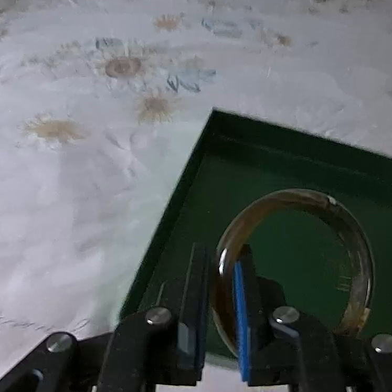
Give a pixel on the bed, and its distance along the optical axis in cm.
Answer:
(70, 66), 41.4 cm

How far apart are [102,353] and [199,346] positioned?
0.02 m

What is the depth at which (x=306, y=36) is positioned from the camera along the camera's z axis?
0.55 m

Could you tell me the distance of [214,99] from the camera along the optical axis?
376mm

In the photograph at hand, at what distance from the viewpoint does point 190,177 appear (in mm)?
273

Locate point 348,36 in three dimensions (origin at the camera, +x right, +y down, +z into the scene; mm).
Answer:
(329, -344, 581)

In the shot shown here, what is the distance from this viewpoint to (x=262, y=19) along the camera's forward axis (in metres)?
0.59

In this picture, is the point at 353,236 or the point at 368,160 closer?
the point at 353,236

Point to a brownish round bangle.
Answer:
(353, 229)

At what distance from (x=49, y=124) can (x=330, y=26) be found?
62.3 centimetres

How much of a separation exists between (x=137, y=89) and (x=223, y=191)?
187 millimetres

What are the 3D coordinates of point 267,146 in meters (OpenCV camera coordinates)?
(0.072, -0.049, 0.316)

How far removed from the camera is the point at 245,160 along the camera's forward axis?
1.018 feet

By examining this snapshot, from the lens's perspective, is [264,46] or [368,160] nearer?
[368,160]

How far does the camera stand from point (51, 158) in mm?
296

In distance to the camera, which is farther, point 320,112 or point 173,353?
point 320,112

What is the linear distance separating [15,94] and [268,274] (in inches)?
14.88

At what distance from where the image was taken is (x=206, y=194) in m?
0.28

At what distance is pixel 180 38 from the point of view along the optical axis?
0.49 metres
